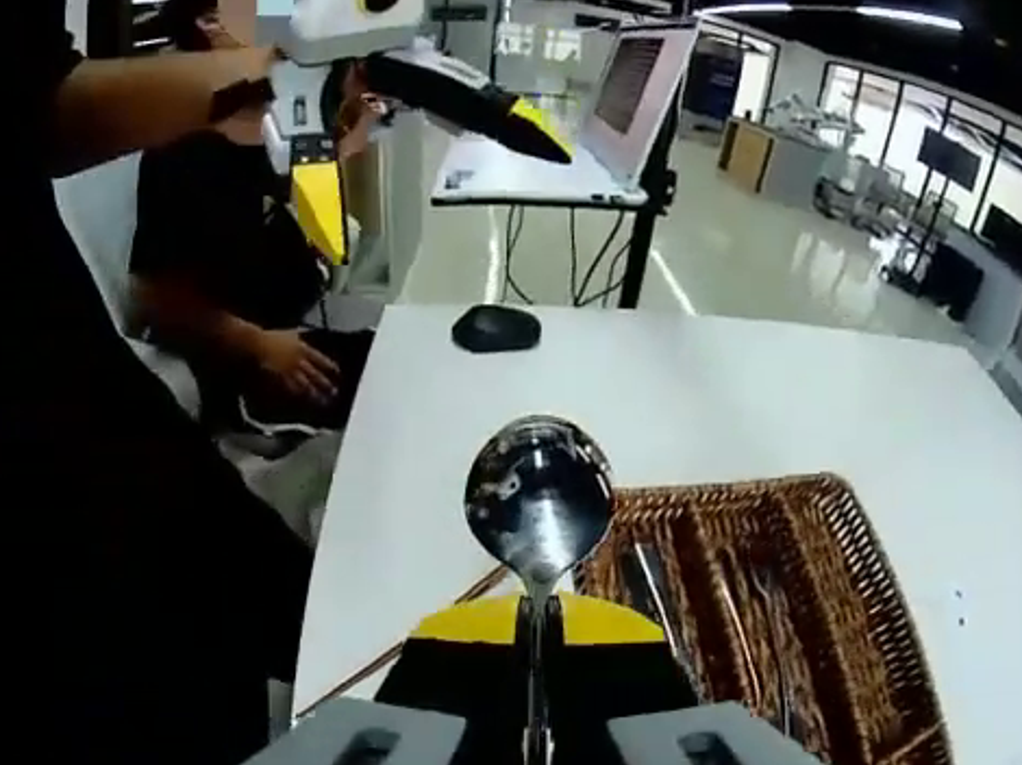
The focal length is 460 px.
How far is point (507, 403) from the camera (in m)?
0.45
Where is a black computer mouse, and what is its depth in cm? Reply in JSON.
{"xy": [496, 329], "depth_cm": 50.9}
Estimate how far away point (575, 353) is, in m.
0.53
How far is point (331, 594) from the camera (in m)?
0.29
